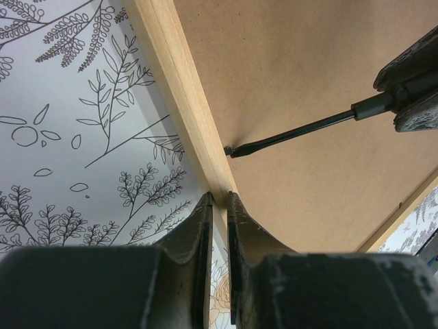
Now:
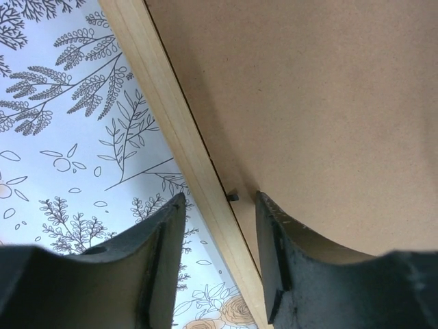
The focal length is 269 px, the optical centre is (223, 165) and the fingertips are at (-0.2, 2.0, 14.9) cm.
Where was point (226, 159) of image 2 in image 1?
[218, 110]
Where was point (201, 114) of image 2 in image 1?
[197, 60]
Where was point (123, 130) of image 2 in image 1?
[110, 85]
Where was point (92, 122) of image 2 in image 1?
[71, 74]
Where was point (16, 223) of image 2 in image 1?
out of view
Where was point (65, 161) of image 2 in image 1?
[30, 130]
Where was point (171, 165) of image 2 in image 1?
[163, 126]
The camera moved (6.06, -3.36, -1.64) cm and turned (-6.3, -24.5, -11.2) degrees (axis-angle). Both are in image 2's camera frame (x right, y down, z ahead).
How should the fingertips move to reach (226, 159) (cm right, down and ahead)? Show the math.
Same point in image 1: (218, 110)
Lens distortion: small
Corrected for the turn = (218, 110) rotated by (6.3, 24.5, 11.2) degrees = (357, 83)
Disparity in x = 357 - 226 = 131 px
Pixels from centre = 357 - 223 = 134 px
Depth = (focal length · move right - pixels from centre · move ahead) / disparity = (269 · 6.06 - 134 · (-1.64)) / 131 = (1630.14 - (-219.76)) / 131 = 1849.9 / 131 = 14.1 cm
Right of the camera = (x - centre x) · depth / focal length = (226 - 223) · 14.1 / 269 = 0.2 cm
Down from the camera = (y - centre y) · depth / focal length = (159 - 165) · 14.1 / 269 = -0.3 cm
Offset = (right, down, depth) - fingertips = (0.2, -0.3, 14.1) - (-0.2, 2.0, 14.9) = (0.4, -2.3, -0.8) cm
Between the fingers? no
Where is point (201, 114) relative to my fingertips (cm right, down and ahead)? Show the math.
Same point in image 1: (197, 60)
Lens distortion: small
Corrected for the turn = (197, 60) rotated by (6.3, 24.5, 11.2) degrees = (344, 24)
Disparity in x = 344 - 201 = 143 px
Pixels from centre = 344 - 223 = 121 px
Depth = (focal length · move right - pixels from centre · move ahead) / disparity = (269 · 6.06 - 121 · (-1.64)) / 143 = (1630.14 - (-198.44)) / 143 = 1828.58 / 143 = 12.8 cm
Right of the camera = (x - centre x) · depth / focal length = (201 - 223) · 12.8 / 269 = -1.0 cm
Down from the camera = (y - centre y) · depth / focal length = (114 - 165) · 12.8 / 269 = -2.4 cm
Offset = (right, down, depth) - fingertips = (-1.0, -2.4, 12.8) - (-0.2, 2.0, 14.9) = (-0.8, -4.4, -2.1) cm
Between the fingers? no
